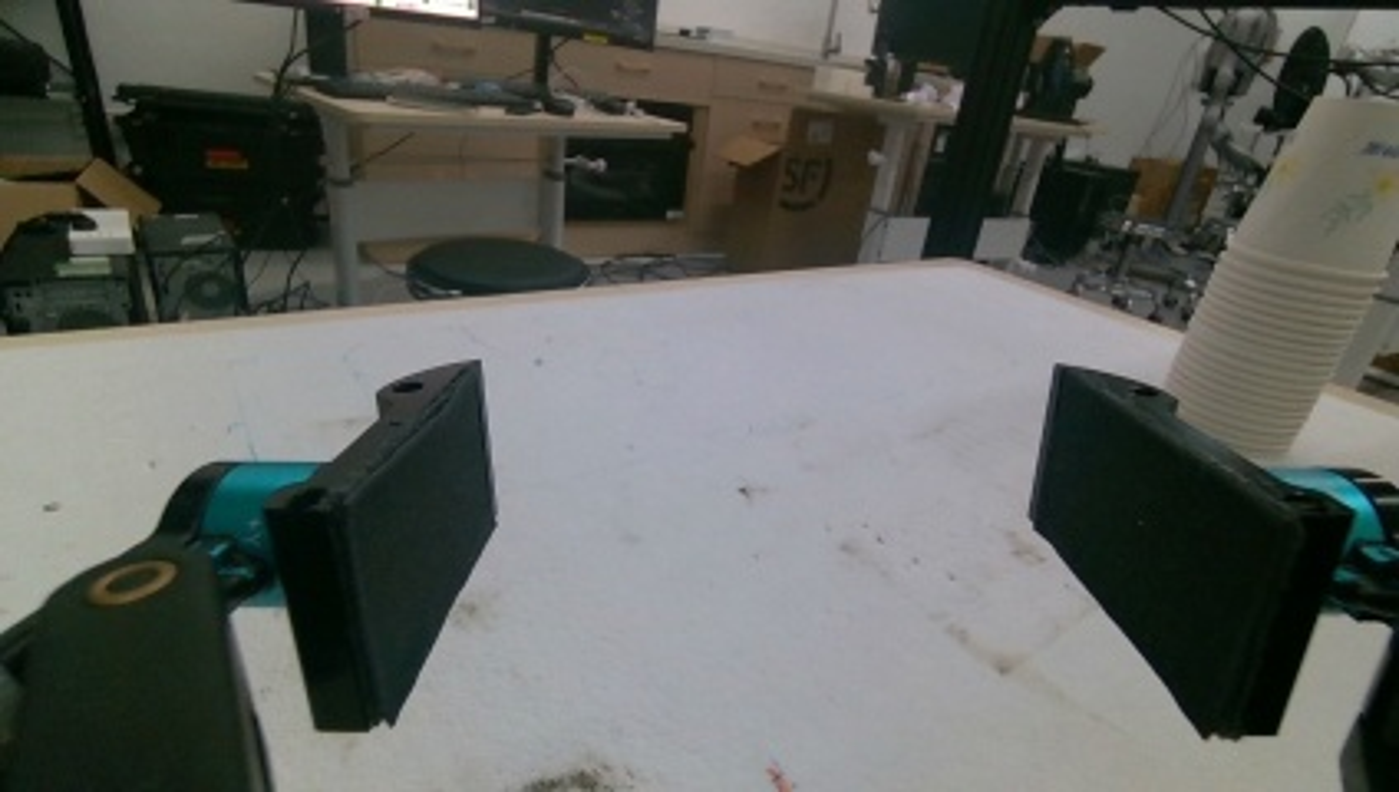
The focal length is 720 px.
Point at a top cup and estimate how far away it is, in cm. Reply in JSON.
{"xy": [1324, 212], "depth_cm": 36.1}
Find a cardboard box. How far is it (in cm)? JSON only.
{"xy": [803, 186], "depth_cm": 267.2}
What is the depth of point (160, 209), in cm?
237.6
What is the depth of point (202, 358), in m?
0.36
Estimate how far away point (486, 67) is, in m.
2.21
